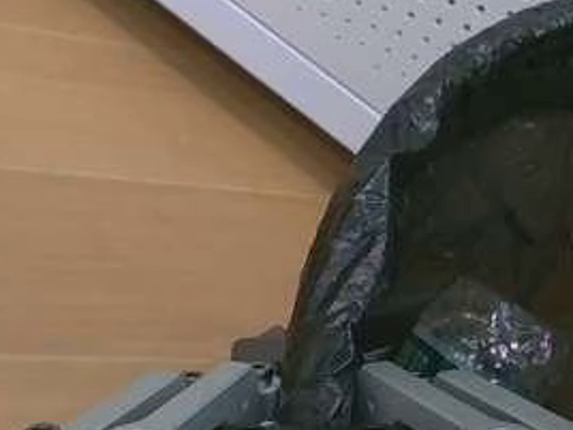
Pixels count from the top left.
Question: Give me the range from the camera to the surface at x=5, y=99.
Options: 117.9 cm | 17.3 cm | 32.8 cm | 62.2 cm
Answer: 62.2 cm

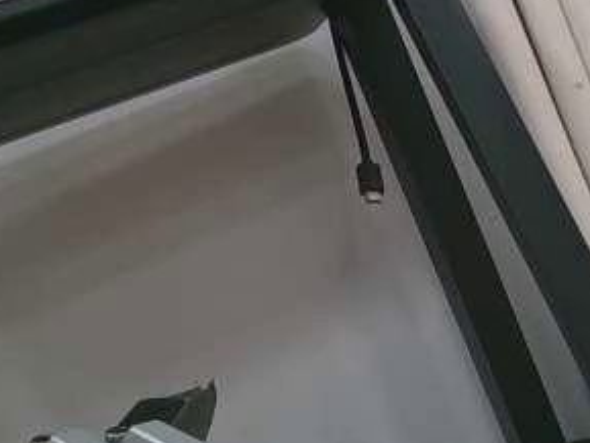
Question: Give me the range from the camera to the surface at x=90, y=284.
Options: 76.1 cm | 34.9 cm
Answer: 76.1 cm

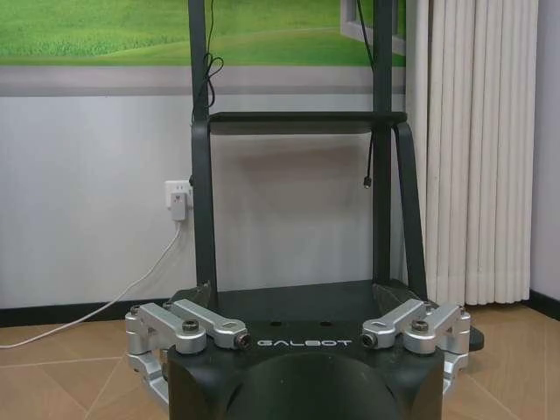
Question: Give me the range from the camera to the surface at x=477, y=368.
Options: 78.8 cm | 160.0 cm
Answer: 78.8 cm

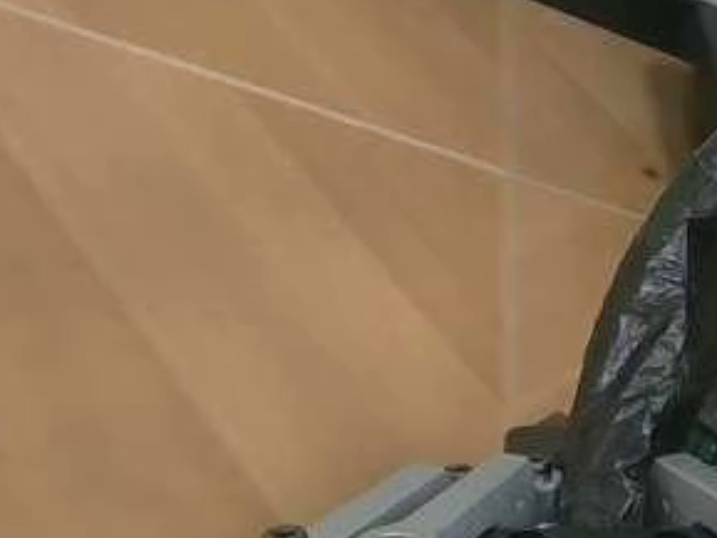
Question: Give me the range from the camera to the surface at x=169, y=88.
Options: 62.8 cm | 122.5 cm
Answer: 62.8 cm

